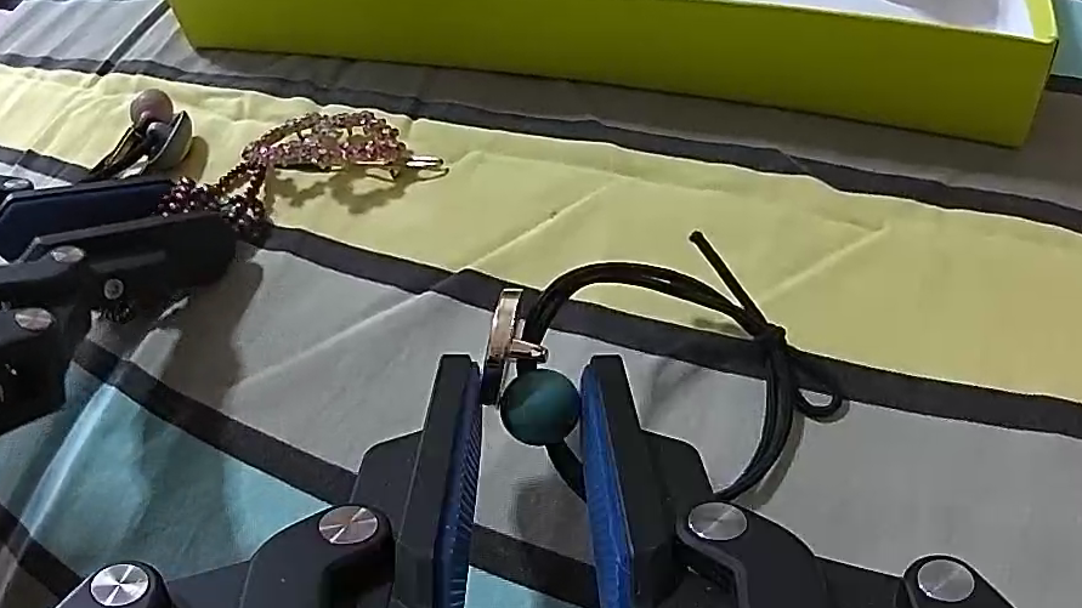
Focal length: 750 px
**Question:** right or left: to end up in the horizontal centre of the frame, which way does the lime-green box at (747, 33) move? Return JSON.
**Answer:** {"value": "left"}

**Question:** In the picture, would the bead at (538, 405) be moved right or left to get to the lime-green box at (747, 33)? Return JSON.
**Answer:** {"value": "right"}

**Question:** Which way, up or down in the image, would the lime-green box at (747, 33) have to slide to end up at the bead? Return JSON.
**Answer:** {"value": "down"}

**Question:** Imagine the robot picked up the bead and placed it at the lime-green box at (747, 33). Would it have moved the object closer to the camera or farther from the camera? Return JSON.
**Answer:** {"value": "farther"}

